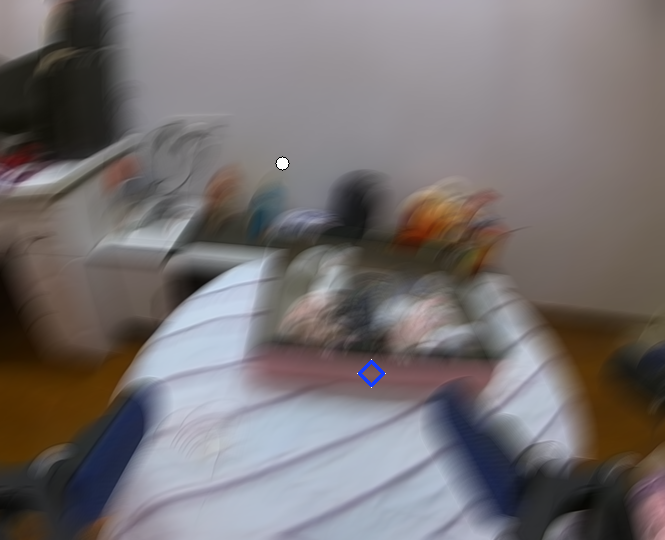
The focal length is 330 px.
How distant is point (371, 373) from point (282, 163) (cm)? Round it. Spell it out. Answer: one hundred six centimetres
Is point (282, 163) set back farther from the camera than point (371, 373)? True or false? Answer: true
